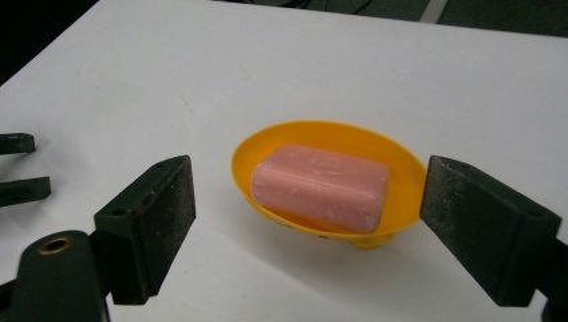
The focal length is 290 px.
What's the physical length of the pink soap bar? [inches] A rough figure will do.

3 inches.

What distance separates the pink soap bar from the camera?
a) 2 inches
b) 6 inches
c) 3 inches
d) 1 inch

b

